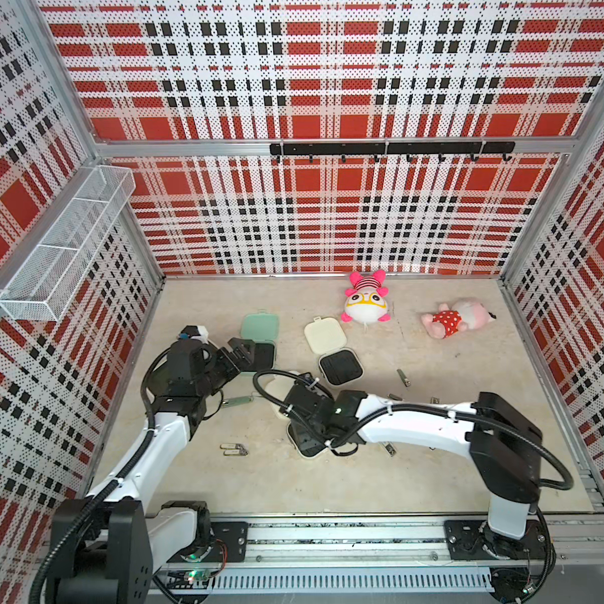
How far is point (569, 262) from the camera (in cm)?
97.7
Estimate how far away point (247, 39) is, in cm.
75.1
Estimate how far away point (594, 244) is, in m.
0.891
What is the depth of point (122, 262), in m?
1.076
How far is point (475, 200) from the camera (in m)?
1.067
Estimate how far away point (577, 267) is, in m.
0.954
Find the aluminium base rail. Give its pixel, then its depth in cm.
(258, 559), 73.4 cm
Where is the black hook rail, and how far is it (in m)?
(343, 150), 0.900 m
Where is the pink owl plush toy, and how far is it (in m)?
(366, 301), 1.065 m
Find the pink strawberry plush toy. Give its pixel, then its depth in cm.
(446, 323), 103.6 cm
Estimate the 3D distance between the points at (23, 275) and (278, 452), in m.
0.626
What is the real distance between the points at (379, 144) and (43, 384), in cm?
91.8
